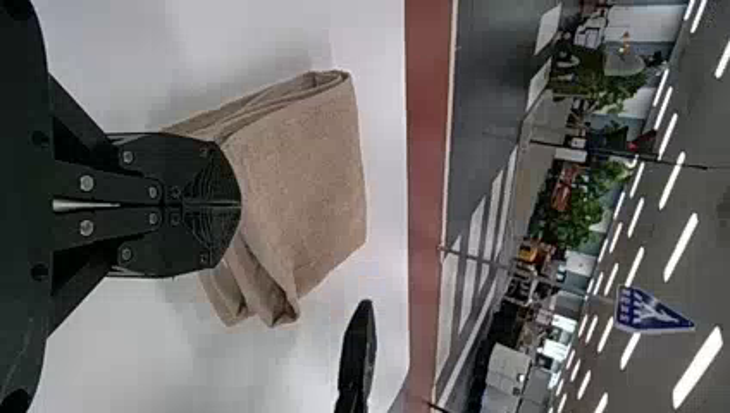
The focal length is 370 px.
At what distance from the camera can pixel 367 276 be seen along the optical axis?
59.1 centimetres

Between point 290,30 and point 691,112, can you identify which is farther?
point 691,112

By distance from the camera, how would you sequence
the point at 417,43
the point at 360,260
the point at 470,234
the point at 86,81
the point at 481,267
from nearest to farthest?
1. the point at 86,81
2. the point at 360,260
3. the point at 417,43
4. the point at 470,234
5. the point at 481,267

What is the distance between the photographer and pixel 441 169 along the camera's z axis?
3403mm

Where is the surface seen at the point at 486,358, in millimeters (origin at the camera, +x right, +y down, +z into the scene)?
(2781, 3538, 8519)

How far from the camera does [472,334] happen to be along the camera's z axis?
692.3cm

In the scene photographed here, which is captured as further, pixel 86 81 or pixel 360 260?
pixel 360 260

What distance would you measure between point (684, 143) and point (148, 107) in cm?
953.5

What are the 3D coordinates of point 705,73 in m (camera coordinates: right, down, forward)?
(6.555, -2.547, 7.132)

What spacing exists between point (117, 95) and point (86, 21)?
0.04 metres

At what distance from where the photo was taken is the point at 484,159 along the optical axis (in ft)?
15.12

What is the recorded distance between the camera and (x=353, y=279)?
1.818 ft

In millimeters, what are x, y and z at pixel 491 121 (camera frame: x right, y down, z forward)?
(1514, -1004, 4462)

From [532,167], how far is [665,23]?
7.68m

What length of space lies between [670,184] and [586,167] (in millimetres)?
4982

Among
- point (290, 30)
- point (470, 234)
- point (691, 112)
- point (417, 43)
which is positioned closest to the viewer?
point (290, 30)

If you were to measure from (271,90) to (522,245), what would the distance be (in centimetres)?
956.0

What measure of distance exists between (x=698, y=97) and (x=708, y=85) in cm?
36.7

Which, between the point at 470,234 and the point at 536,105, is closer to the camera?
the point at 470,234

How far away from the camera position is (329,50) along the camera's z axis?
38.3cm

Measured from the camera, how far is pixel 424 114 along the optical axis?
2.81 meters

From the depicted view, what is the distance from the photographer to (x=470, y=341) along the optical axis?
22.454ft

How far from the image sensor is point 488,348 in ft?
28.33
